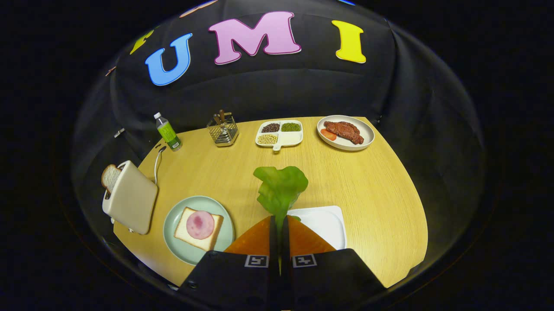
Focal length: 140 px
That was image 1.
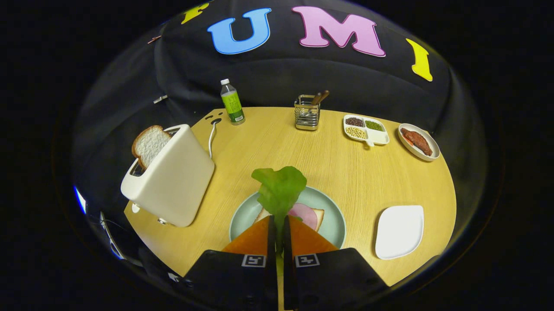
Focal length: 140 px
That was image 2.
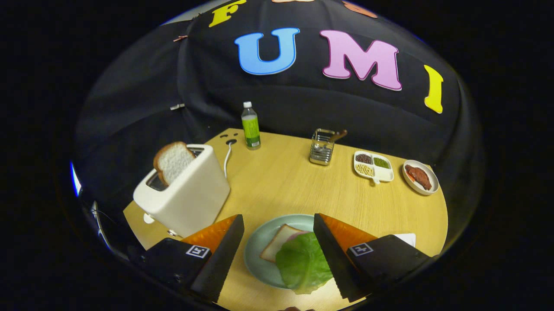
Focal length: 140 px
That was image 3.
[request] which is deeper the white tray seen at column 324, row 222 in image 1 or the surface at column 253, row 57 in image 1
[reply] The surface at column 253, row 57 in image 1
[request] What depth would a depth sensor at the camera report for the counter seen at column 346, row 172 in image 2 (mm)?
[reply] 317 millimetres
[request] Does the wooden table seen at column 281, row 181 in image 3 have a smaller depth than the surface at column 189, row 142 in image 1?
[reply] Yes
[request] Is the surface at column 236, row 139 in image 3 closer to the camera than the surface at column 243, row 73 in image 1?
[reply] No
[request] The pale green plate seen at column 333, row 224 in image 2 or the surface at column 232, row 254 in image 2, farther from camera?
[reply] The pale green plate seen at column 333, row 224 in image 2
